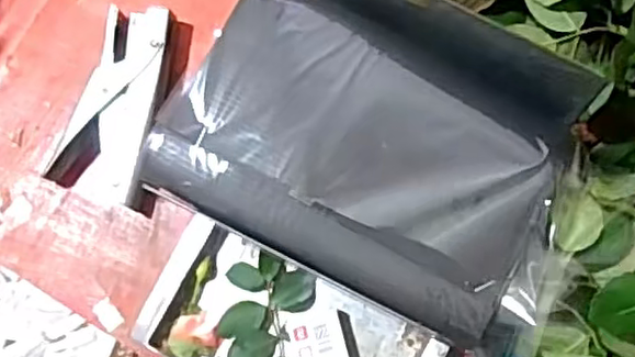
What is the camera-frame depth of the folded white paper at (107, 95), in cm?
55.2
